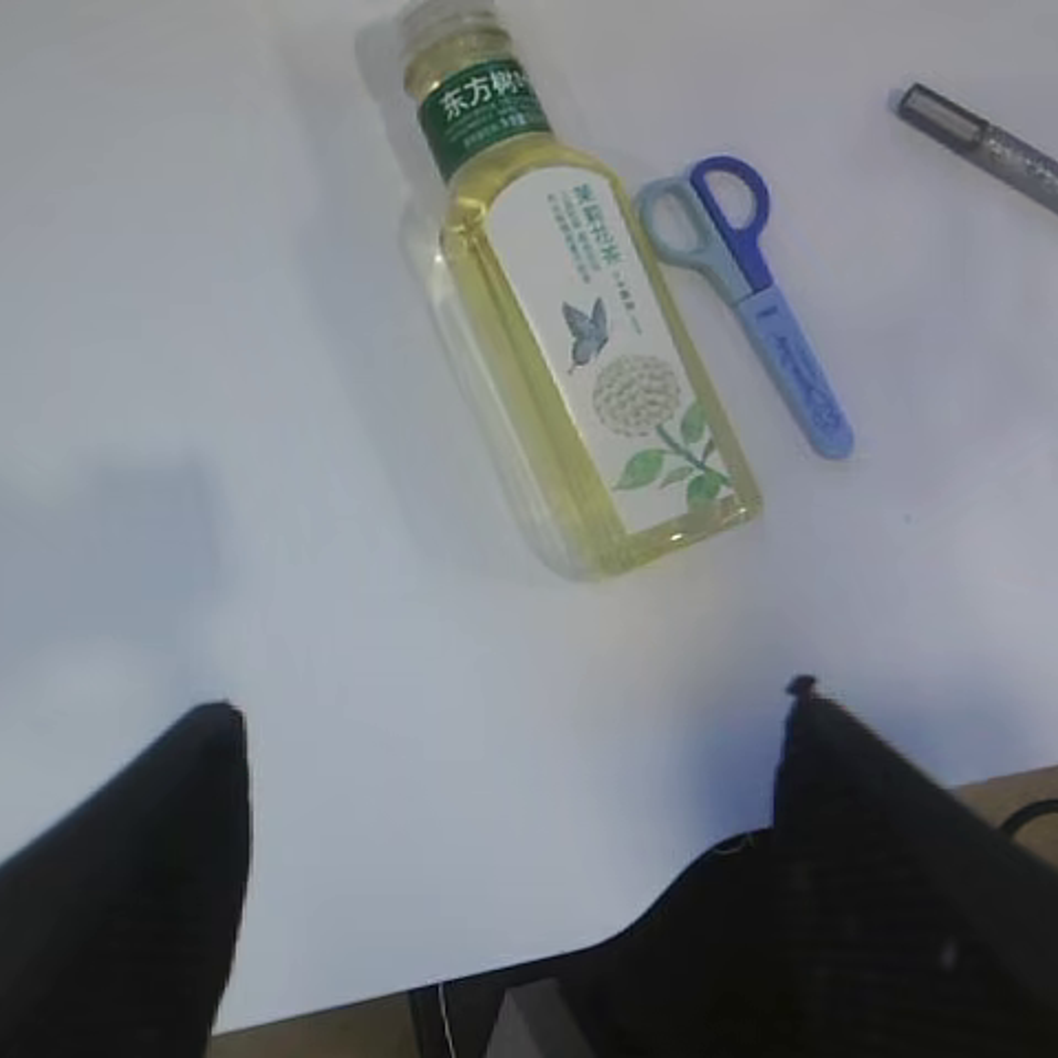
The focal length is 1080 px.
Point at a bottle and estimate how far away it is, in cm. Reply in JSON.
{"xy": [633, 461], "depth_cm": 33.2}
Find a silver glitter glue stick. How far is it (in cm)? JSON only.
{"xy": [1034, 175], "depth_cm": 42.5}
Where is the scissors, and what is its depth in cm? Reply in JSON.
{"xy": [726, 254], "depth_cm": 40.7}
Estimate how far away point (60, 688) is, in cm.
36.1
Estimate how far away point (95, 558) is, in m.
0.369
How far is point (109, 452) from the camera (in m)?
0.376
